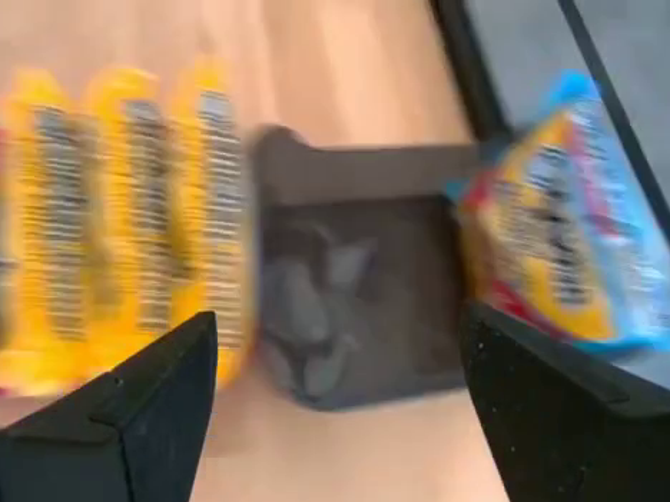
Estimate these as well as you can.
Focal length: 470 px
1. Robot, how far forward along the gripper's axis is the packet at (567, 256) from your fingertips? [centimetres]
Estimated 11.3 cm.
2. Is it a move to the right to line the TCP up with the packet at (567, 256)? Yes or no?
Yes
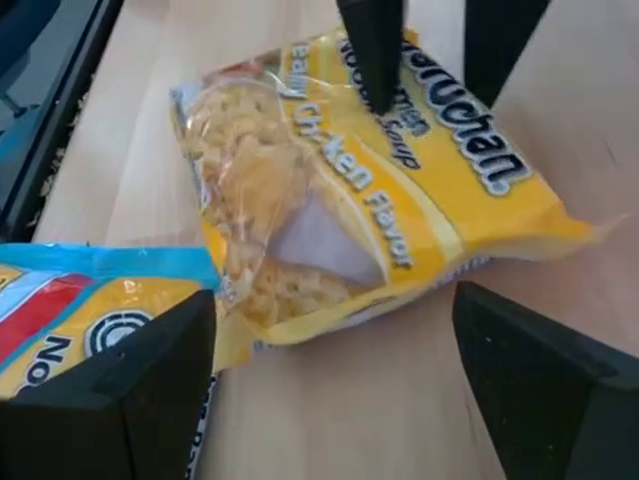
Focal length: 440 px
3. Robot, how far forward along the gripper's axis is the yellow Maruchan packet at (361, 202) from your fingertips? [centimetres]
Estimated 1.8 cm.
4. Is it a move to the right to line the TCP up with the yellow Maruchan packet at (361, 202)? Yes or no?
Yes
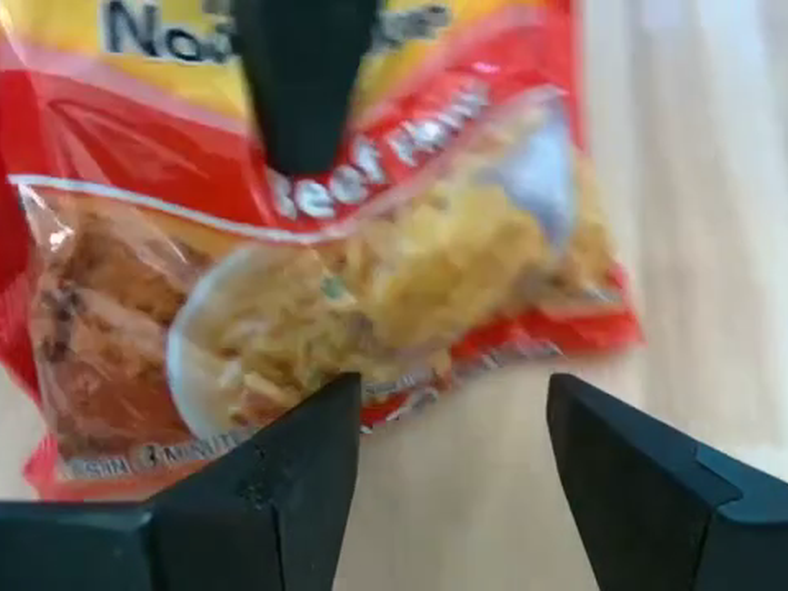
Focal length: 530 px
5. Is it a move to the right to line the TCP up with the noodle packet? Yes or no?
No
